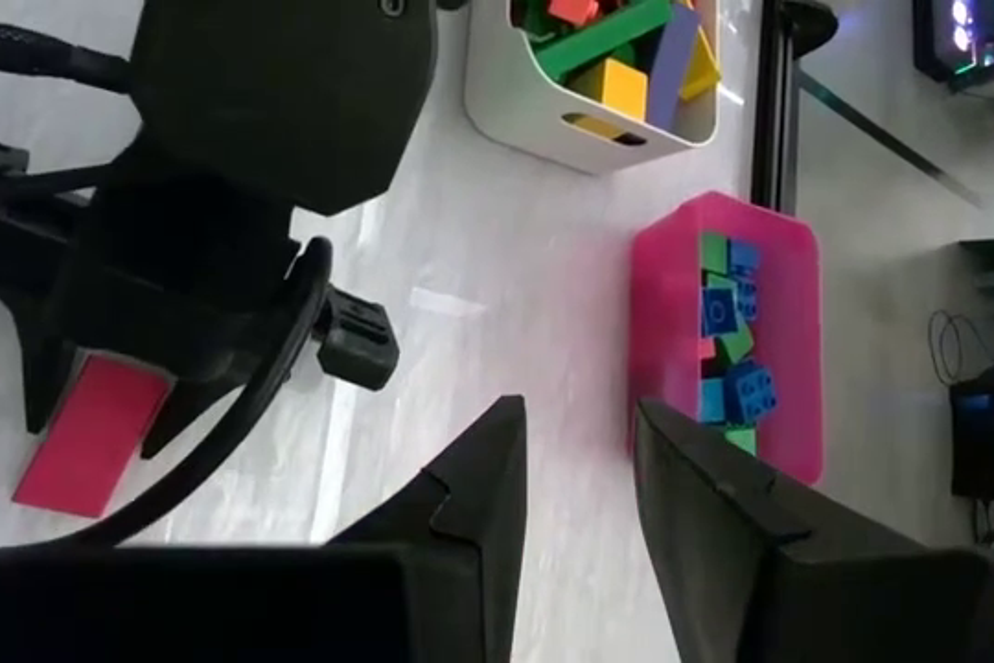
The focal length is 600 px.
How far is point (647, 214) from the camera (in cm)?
43.7
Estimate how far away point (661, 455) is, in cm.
9.0
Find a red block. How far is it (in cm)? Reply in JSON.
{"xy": [118, 393], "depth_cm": 24.5}
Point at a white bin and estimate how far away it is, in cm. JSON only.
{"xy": [520, 104], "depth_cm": 32.4}
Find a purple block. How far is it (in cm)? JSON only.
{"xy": [678, 35], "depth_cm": 34.0}
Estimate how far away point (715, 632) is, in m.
0.07
